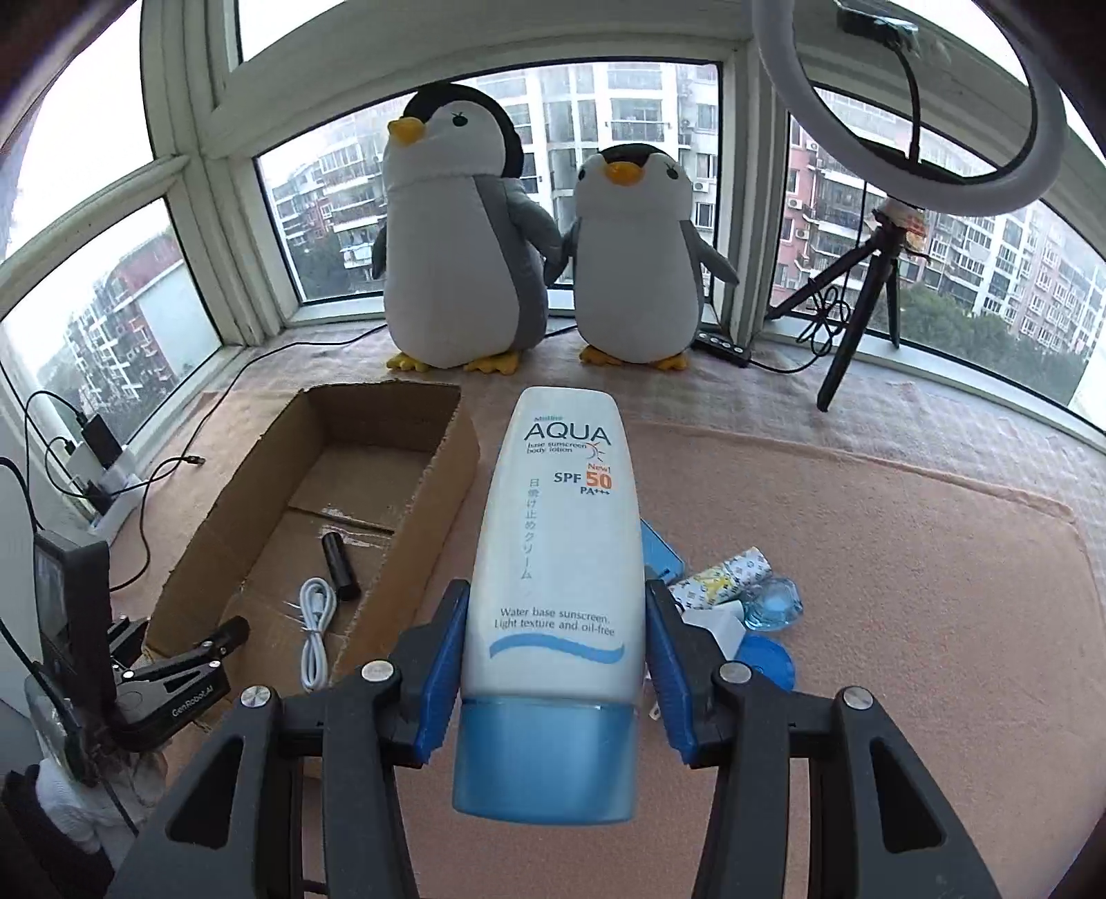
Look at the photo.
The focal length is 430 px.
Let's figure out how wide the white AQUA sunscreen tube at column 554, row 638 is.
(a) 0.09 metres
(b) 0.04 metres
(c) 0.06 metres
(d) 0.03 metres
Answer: b
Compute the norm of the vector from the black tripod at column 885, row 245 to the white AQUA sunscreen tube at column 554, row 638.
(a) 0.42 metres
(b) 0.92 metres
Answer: a
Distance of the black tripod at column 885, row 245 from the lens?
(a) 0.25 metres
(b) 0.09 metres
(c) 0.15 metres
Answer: a
